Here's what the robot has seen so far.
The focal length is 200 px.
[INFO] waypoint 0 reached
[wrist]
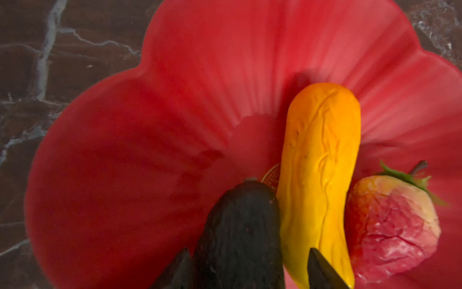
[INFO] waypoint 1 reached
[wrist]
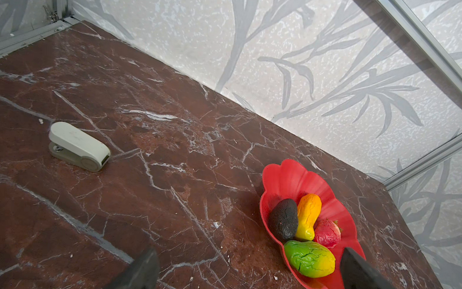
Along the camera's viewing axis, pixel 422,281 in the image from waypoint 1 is 49.3 cm out.
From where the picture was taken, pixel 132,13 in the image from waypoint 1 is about 50.4 cm away.
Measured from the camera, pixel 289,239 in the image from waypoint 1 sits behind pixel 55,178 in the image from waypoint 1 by 5.3 cm.
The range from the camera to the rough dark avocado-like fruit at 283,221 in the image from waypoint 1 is 32.5 cm.
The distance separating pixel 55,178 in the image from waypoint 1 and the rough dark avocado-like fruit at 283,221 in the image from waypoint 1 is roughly 32.0 cm.
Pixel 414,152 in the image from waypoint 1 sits 70.6 cm from the camera.
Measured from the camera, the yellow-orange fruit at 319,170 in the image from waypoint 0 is 10.4 cm away.
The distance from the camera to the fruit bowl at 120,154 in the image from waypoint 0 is 9.5 cm.
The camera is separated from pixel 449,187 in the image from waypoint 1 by 62.6 cm.
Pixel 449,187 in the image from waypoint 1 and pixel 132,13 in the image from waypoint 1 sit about 109.9 cm from each other.
